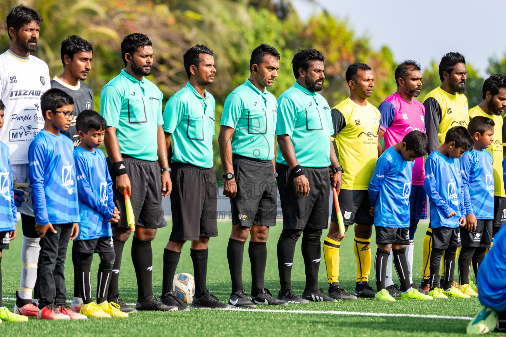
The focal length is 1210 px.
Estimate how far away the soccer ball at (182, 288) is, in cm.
1280.5
